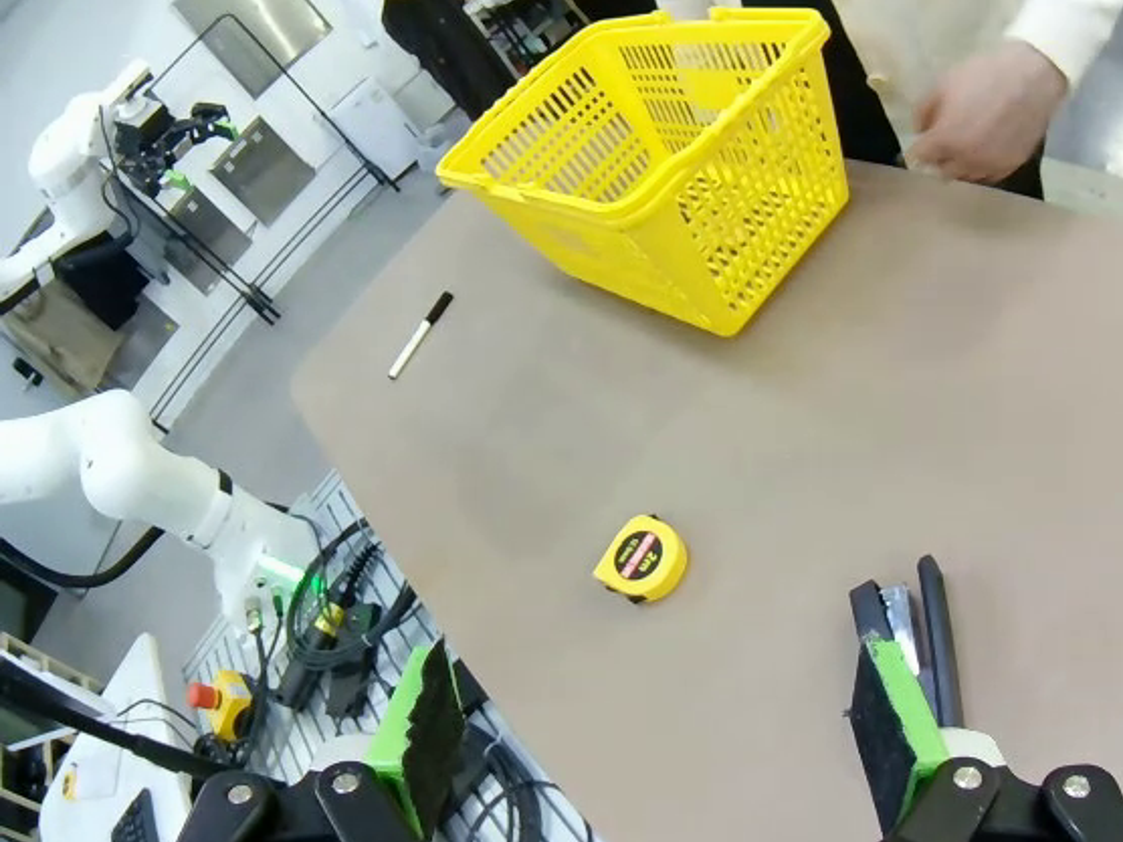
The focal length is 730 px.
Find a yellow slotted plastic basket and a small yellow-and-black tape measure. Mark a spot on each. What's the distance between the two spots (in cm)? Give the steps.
Yellow slotted plastic basket: pixel (768, 170), depth ≈ 54.1 cm
Small yellow-and-black tape measure: pixel (641, 560), depth ≈ 51.8 cm
Gap across the image ≈ 31.0 cm
Depth gap = 54.1 - 51.8 = 2.3 cm
Total distance = √(gap across the image² + depth gap²) = √(31.0² + 2.3²) = 31.1 cm
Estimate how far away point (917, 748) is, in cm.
9.7
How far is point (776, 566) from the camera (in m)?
0.487
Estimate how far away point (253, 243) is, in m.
3.954
